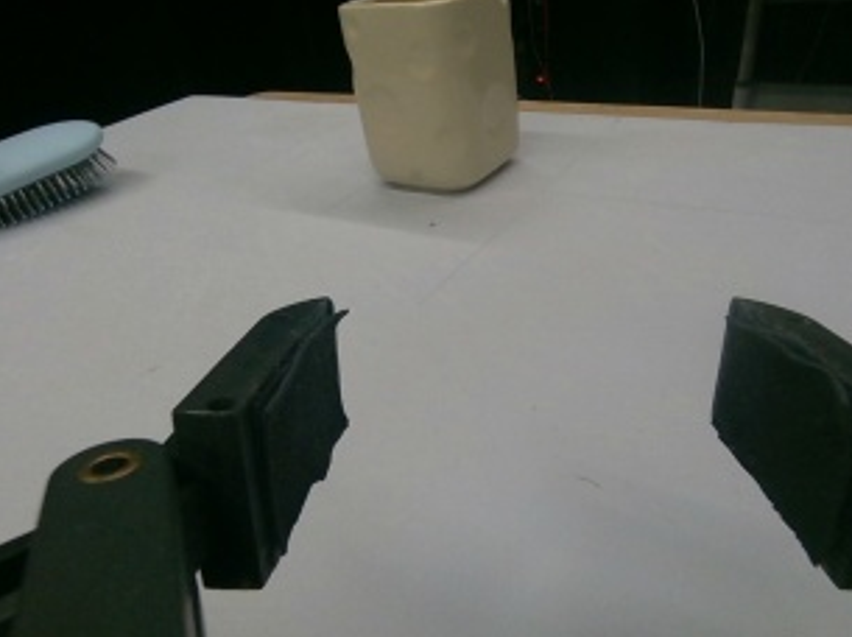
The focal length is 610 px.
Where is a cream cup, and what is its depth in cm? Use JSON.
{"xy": [434, 85], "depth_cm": 33.1}
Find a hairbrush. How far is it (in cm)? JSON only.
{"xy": [6, 163], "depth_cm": 41.6}
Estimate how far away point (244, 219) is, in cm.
38.1
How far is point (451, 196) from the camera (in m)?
0.373
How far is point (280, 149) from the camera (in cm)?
49.8
